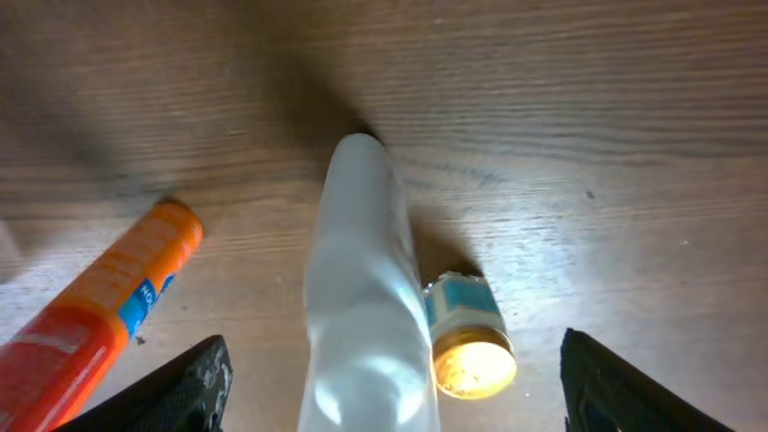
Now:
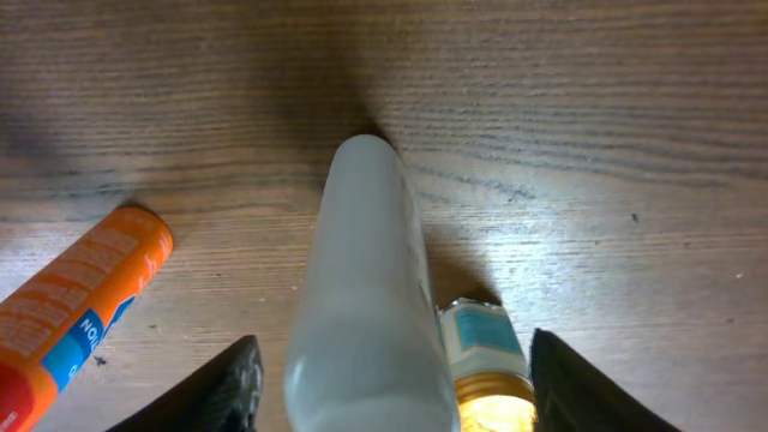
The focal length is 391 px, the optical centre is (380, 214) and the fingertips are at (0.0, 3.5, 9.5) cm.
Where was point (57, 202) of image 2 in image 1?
[108, 201]
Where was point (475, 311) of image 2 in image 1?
[460, 281]
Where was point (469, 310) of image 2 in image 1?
[455, 280]
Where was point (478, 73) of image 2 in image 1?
[447, 80]
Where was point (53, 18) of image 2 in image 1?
[109, 53]
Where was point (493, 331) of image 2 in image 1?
[475, 296]
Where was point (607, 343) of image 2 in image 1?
[581, 308]
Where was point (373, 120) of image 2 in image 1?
[365, 121]
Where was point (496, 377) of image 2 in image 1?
[475, 329]
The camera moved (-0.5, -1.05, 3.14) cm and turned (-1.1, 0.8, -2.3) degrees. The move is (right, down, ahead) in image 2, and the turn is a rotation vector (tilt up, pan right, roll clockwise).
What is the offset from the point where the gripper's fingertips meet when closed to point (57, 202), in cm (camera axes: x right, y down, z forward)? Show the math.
Same point in image 1: (108, 201)
Lens distortion: small
With the camera's turn undone = (108, 201) rotated by (1.1, -0.8, 2.3) degrees = (100, 182)
Disparity in x = 100 - 57 = 43 px
Pixels from centre = 100 - 380 = -280 px
Depth = (focal length · move right - pixels from centre · move ahead) / disparity = (391 · (-0.5) - (-280) · 3.14) / 43 = (-195.5 - (-879.2)) / 43 = 683.7 / 43 = 15.9 cm
Right of the camera ≈ -13.4 cm
Down from the camera ≈ -0.5 cm
Offset = (right, down, depth) - fingertips = (-13.4, -0.5, 15.9) - (0.0, 3.5, 9.5) = (-13.4, -4.0, 6.4) cm
Between the fingers? no
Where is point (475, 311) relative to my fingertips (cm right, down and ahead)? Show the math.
Same point in image 1: (460, 281)
Lens distortion: small
With the camera's turn undone = (460, 281) rotated by (1.1, -0.8, 2.3) degrees = (452, 276)
Disparity in y = 276 - 311 = -35 px
Pixels from centre = 276 - 214 = 62 px
Depth = (focal length · move down - pixels from centre · move ahead) / disparity = (391 · (-1.05) - 62 · 3.14) / (-35) = (-410.55 - 194.68) / (-35) = -605.23 / (-35) = 17.3 cm
Right of the camera = (x - centre x) · depth / focal length = (475 - 380) · 17.3 / 391 = 4.2 cm
Down from the camera = (y - centre y) · depth / focal length = (311 - 214) · 17.3 / 391 = 4.3 cm
Offset = (right, down, depth) - fingertips = (4.2, 4.3, 17.3) - (0.0, 3.5, 9.5) = (4.2, 0.8, 7.8) cm
Between the fingers? no
